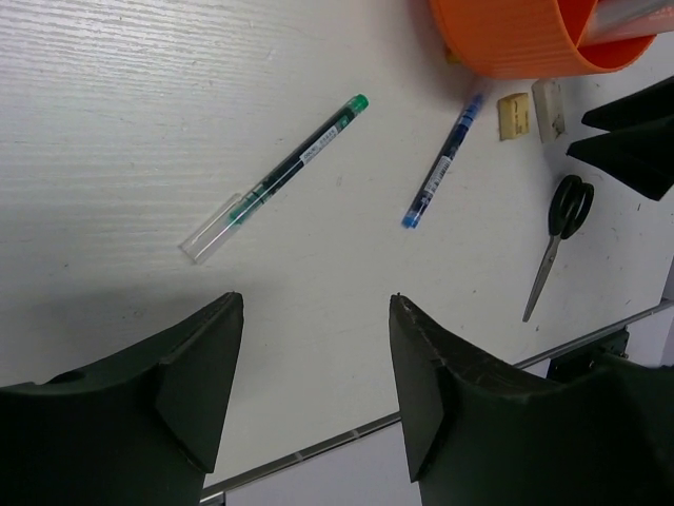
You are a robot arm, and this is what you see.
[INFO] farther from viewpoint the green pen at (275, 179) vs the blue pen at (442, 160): the blue pen
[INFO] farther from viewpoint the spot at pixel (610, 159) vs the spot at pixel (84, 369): the spot at pixel (610, 159)
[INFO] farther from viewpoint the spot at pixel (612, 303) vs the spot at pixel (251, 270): the spot at pixel (612, 303)
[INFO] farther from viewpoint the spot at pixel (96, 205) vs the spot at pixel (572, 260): the spot at pixel (572, 260)
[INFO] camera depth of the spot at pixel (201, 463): 10 cm
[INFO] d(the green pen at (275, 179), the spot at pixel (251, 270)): 6 cm
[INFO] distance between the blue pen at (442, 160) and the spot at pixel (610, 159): 15 cm
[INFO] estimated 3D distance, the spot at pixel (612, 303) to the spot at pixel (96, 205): 62 cm
